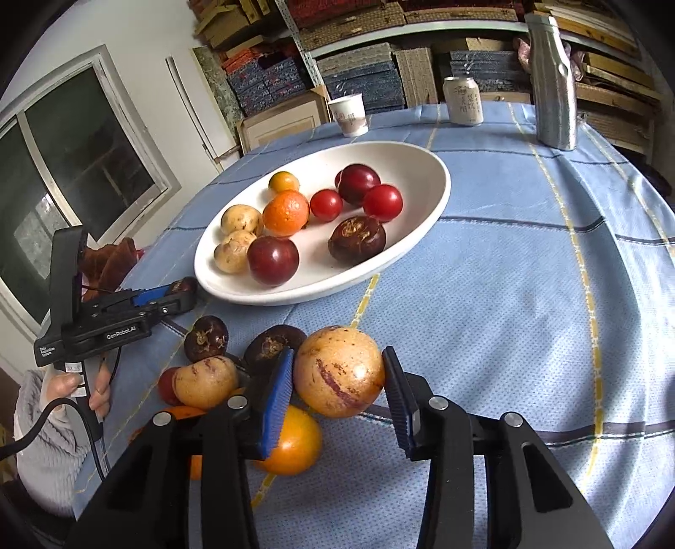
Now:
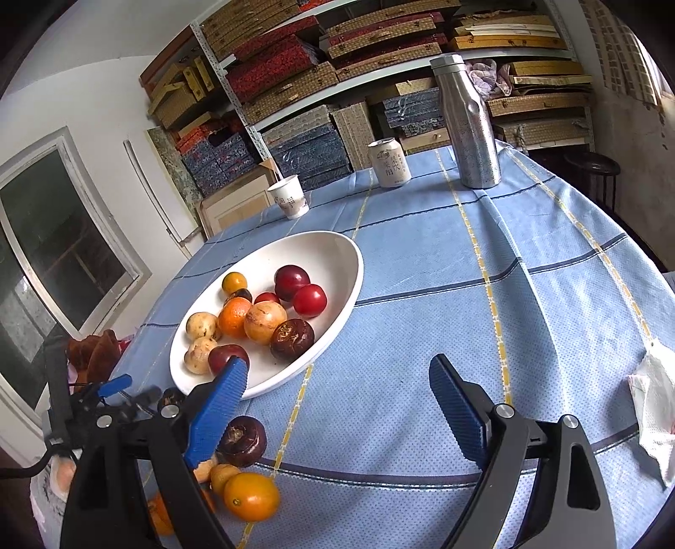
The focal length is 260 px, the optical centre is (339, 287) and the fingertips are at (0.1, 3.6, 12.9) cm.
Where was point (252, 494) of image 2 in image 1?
[287, 439]
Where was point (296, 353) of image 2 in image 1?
[363, 255]
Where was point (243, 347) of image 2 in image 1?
[293, 241]
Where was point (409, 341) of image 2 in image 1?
[497, 267]
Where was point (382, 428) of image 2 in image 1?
[467, 361]
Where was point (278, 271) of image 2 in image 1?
[344, 170]
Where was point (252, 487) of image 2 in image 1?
[288, 428]
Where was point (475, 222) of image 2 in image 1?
[554, 175]
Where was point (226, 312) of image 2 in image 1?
[274, 204]
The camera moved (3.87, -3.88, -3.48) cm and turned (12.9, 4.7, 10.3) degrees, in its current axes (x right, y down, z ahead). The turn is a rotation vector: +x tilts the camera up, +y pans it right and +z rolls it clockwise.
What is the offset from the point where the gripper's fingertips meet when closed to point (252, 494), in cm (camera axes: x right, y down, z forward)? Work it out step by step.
Match in image 1: (287, 439)
Lens distortion: too large to triangulate
Depth by eye ≈ 11.4 cm
Right of the camera ≈ -5.3 cm
Down from the camera ≈ 12.6 cm
Offset = (right, down, depth) − fingertips = (-5.3, 12.6, 11.4) − (0.1, 3.6, 12.9) = (-5.4, 9.0, -1.5) cm
Between the fingers? no
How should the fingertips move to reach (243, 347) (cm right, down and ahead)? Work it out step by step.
Match in image 1: (293, 241)
Lens distortion: too large to triangulate
Depth by eye ≈ 26.6 cm
Right of the camera ≈ -10.5 cm
Down from the camera ≈ 6.5 cm
Offset = (right, down, depth) − fingertips = (-10.5, 6.5, 26.6) − (0.1, 3.6, 12.9) = (-10.6, 2.9, 13.7) cm
Between the fingers? no
